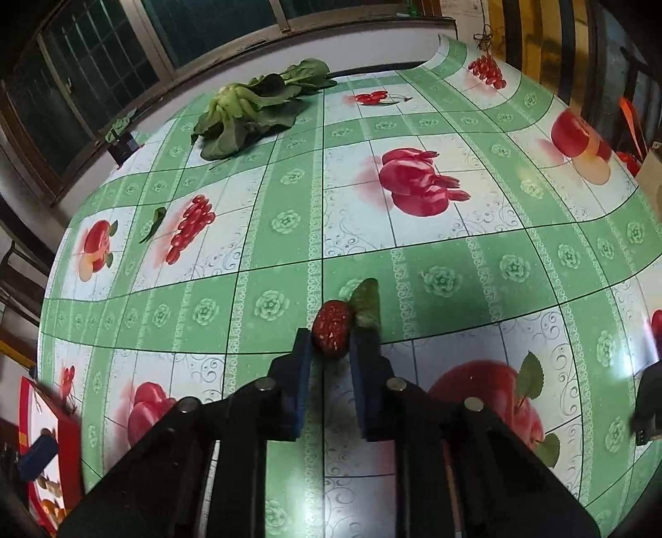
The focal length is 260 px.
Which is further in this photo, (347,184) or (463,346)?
(347,184)

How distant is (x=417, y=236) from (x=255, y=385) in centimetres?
12.5

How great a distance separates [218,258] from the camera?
0.184 m

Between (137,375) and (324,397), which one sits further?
(137,375)

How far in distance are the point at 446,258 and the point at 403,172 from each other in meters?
0.086

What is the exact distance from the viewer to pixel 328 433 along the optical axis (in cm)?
10.5

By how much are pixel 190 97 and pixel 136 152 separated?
2.932 ft

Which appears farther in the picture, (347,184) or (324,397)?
(347,184)

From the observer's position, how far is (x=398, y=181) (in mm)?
183

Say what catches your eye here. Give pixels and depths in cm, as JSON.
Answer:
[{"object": "red date", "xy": [330, 332], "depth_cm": 12.0}, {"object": "table", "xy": [455, 265], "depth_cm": 13.5}, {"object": "leafy green vegetable", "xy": [248, 112], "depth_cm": 26.9}]

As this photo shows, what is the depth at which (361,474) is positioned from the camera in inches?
3.55

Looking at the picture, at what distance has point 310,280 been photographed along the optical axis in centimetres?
15.3

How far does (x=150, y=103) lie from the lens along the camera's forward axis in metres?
0.797

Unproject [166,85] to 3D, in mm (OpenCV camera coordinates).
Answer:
(-804, -933, 814)

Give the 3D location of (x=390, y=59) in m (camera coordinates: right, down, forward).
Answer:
(0.278, -0.950, 0.813)

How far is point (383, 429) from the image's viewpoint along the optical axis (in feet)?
0.221

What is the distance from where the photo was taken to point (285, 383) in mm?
84

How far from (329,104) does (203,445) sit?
384 mm
